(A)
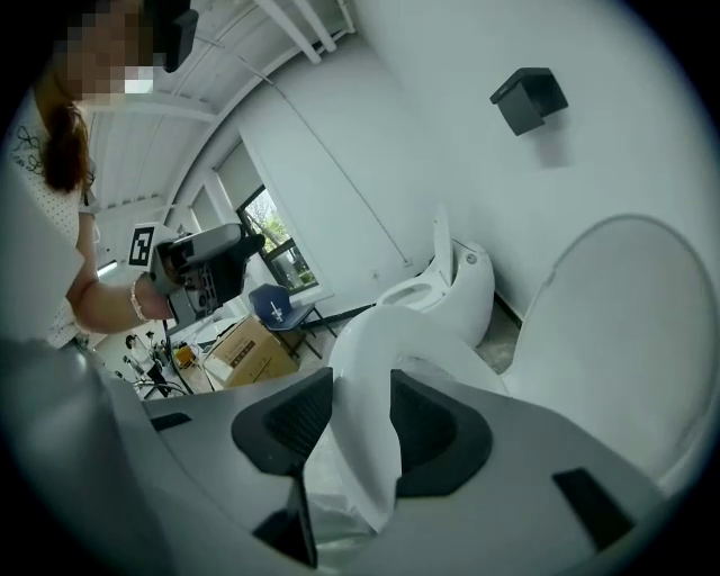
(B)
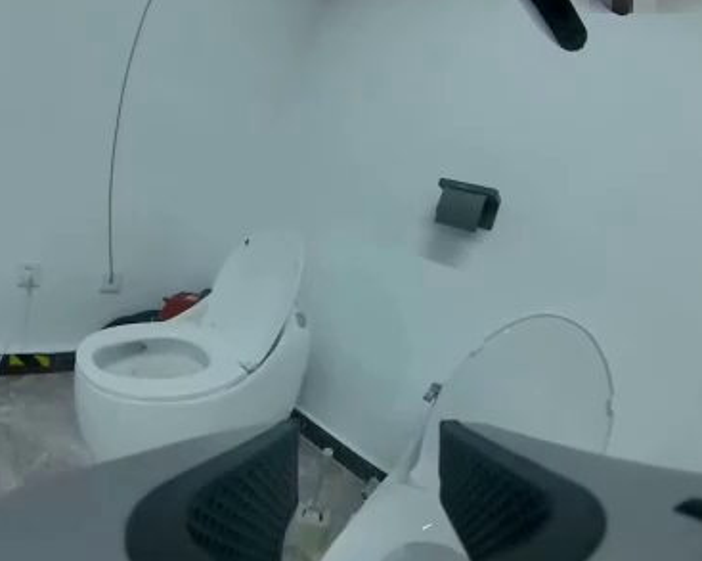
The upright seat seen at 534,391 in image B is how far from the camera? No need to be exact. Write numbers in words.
Forty-eight centimetres.
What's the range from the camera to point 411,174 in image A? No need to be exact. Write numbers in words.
One hundred seventeen centimetres.
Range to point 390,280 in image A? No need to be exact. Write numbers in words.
One hundred sixty-three centimetres.
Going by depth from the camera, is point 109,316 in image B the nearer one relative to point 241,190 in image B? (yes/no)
Yes.
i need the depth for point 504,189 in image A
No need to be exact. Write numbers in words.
Fifty-five centimetres.
